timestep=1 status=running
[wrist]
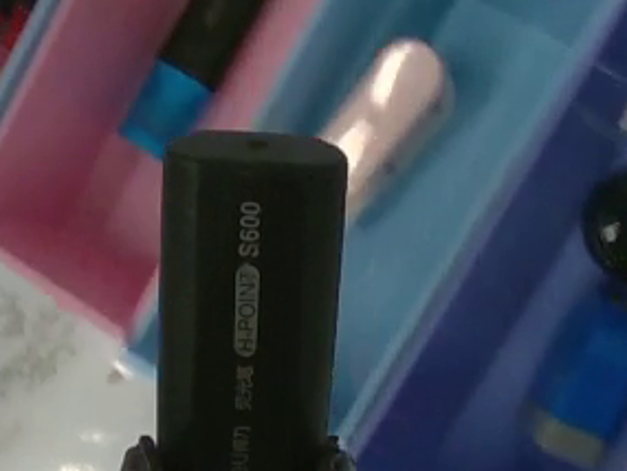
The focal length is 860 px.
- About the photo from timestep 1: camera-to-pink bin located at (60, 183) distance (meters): 0.334
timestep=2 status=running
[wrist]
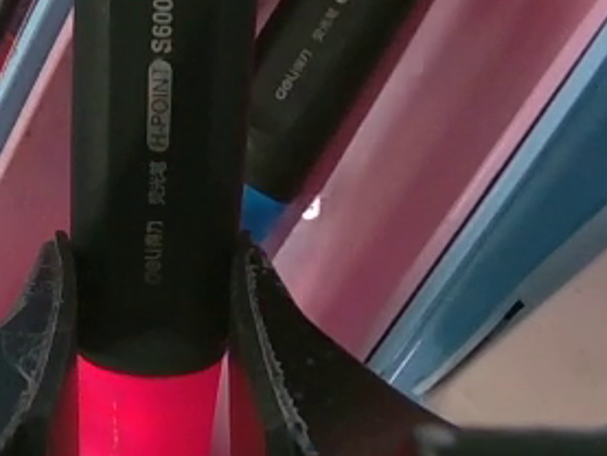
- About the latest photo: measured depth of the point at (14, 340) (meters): 0.097
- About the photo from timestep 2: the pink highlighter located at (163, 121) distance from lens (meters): 0.117
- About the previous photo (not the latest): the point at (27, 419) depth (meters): 0.350
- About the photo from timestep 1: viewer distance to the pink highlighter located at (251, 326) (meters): 0.122
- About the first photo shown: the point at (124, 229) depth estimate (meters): 0.344
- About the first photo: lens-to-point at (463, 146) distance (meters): 0.324
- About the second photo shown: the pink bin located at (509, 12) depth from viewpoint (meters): 0.184
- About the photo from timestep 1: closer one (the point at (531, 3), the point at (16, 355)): point at (531, 3)
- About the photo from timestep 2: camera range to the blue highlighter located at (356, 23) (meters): 0.181
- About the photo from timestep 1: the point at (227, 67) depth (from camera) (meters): 0.332
